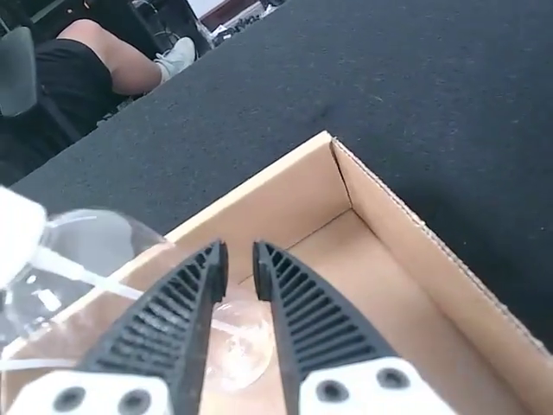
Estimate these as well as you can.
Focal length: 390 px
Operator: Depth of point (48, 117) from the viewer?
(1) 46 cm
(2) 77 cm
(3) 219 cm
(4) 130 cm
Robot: (2) 77 cm
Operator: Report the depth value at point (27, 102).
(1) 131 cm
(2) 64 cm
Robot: (2) 64 cm
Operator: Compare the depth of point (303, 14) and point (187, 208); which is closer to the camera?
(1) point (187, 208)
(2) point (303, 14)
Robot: (1) point (187, 208)
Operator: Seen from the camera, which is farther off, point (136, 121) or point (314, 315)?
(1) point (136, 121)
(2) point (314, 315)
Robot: (1) point (136, 121)
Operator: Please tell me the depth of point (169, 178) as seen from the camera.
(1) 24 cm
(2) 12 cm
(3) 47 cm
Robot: (1) 24 cm
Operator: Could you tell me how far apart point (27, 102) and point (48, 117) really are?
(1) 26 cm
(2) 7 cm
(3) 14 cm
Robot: (3) 14 cm
